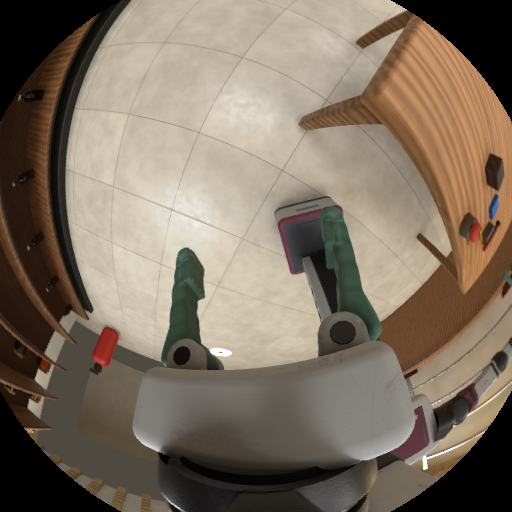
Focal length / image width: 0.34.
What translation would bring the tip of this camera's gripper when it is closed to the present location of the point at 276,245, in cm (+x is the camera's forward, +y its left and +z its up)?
(115.0, -15.1, 6.6)

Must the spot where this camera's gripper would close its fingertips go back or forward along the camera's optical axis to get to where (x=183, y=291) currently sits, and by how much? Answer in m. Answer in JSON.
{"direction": "back", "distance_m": 0.035}

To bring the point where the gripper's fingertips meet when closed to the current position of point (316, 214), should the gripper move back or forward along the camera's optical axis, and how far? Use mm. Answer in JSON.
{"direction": "forward", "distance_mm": 745}

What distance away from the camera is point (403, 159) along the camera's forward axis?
82.5 centimetres

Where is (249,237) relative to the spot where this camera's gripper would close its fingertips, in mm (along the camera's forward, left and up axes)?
(1104, 47, 121)

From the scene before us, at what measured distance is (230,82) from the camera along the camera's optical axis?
2.018 feet

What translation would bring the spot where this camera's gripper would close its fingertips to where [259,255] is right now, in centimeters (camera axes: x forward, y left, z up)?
(120.3, -2.6, -0.8)

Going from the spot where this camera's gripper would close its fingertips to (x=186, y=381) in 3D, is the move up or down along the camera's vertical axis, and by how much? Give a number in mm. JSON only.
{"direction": "down", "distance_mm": 50}

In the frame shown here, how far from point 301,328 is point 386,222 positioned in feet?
5.22

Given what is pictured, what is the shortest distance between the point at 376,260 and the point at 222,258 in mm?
1424

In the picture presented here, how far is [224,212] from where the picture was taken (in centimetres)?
111.8

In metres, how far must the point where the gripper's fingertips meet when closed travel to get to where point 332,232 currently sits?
0.06

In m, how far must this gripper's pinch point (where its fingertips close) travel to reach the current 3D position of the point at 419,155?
0.44

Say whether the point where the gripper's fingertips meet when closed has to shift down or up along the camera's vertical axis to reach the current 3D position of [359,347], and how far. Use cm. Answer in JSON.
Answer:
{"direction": "down", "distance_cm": 3.6}

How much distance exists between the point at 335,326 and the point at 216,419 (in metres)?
0.05

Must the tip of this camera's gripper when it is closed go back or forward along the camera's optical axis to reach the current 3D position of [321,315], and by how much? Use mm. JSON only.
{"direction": "forward", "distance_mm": 566}

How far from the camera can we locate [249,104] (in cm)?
70.9

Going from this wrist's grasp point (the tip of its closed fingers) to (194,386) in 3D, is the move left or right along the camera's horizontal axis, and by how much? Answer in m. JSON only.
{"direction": "left", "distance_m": 0.019}

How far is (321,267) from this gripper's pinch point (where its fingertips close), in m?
0.87

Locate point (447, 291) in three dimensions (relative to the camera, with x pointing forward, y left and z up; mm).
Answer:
(1278, -2581, -478)
